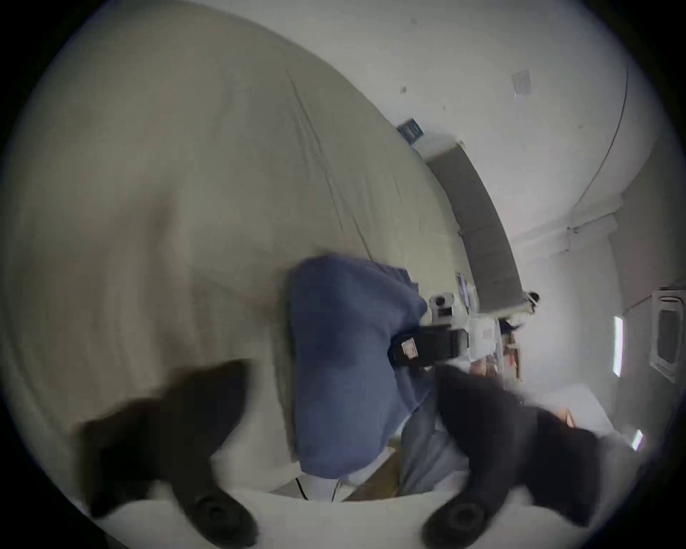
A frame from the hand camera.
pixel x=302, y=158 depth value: 21 centimeters
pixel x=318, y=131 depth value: 25 centimeters
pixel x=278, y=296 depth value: 14 centimeters
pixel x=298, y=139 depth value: 21 centimeters
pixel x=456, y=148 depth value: 110 centimeters
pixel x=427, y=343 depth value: 20 centimeters
